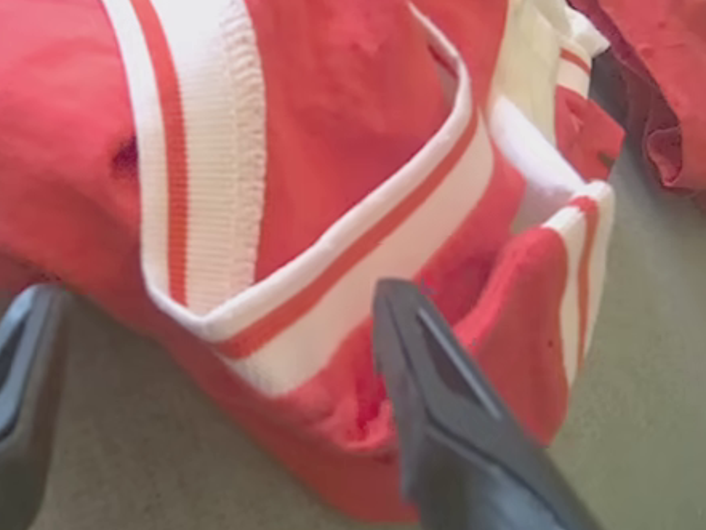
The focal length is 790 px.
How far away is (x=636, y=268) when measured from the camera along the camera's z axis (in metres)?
0.36

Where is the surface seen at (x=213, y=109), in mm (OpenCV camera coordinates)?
(-22, -24, 119)

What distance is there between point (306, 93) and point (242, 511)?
8.5 centimetres

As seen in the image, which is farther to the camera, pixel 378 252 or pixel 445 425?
pixel 378 252

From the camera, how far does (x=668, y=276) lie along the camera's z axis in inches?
15.08

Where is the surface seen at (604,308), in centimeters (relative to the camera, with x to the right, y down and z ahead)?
(9.3, 1.6, 31.8)

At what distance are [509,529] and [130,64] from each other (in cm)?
8.4

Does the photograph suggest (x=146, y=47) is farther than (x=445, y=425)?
Yes

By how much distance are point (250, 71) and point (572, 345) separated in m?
0.09

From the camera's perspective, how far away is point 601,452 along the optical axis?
0.28 m

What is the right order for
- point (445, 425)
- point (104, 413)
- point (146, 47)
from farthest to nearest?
point (104, 413), point (146, 47), point (445, 425)

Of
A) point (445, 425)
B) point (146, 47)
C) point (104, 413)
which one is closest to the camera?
point (445, 425)

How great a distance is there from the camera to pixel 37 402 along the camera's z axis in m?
0.08

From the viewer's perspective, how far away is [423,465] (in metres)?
0.09

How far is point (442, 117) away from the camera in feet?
0.48

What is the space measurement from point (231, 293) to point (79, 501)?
5.4cm

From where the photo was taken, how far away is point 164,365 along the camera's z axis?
156 mm

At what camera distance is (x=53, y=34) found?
0.12m

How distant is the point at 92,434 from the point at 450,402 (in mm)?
80

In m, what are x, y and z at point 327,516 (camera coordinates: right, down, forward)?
(-0.006, 0.056, 0.177)

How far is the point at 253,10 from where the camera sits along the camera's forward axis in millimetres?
128

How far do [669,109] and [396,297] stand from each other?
306 millimetres
